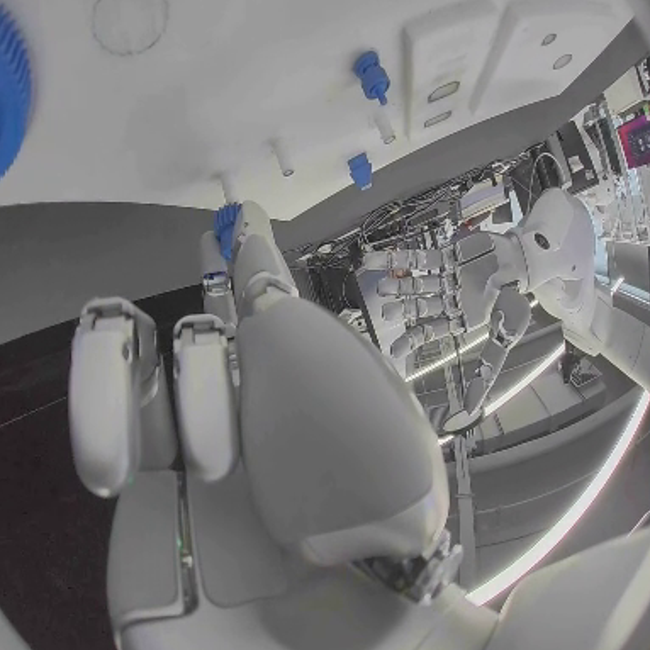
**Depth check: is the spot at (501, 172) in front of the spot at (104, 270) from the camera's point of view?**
No

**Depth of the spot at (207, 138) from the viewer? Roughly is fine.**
Approximately 4 inches

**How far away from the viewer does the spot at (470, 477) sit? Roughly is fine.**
Approximately 105 inches

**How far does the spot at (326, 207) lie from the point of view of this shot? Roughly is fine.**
Approximately 13 inches

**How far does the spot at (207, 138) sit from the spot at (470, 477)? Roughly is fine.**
Approximately 150 inches

